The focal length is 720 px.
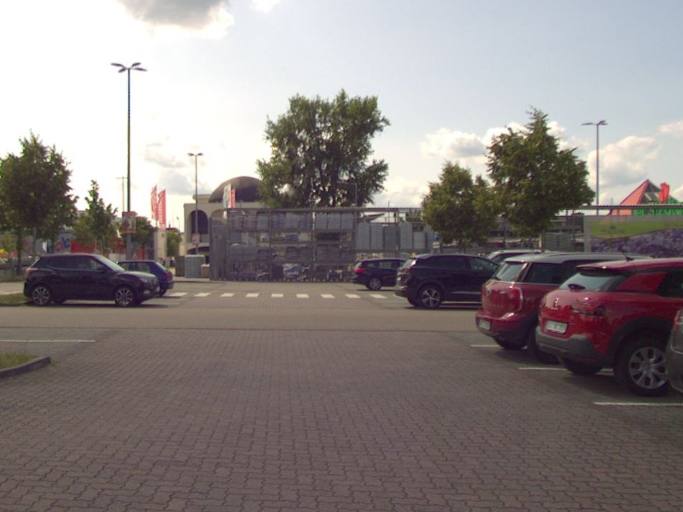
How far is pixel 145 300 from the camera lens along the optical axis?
825 inches

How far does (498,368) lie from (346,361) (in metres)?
2.11

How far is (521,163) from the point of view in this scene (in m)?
24.0

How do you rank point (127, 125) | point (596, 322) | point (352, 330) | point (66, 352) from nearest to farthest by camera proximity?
1. point (596, 322)
2. point (66, 352)
3. point (352, 330)
4. point (127, 125)

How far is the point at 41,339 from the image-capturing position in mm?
12760

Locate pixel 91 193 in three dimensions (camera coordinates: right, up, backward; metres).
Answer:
(-11.71, 2.85, -32.42)

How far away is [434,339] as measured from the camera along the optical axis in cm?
1398

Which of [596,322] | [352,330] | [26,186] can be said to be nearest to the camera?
[596,322]

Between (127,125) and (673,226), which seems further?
(673,226)

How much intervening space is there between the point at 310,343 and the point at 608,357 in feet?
18.4

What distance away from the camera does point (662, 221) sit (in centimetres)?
4931

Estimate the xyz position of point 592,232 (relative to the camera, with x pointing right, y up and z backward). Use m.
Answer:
(15.63, 1.51, -48.91)

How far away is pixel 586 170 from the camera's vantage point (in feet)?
80.7

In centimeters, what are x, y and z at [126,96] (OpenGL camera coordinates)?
(-1241, 896, -4007)

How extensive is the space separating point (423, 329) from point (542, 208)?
1013 cm

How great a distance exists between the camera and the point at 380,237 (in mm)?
47994

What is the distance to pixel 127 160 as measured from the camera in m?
40.0

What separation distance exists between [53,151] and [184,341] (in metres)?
14.1

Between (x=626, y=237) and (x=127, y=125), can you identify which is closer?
(x=127, y=125)

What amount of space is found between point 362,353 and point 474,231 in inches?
979

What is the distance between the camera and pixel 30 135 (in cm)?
2379

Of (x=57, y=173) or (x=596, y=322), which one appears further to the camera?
(x=57, y=173)

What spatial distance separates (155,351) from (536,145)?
16.7m
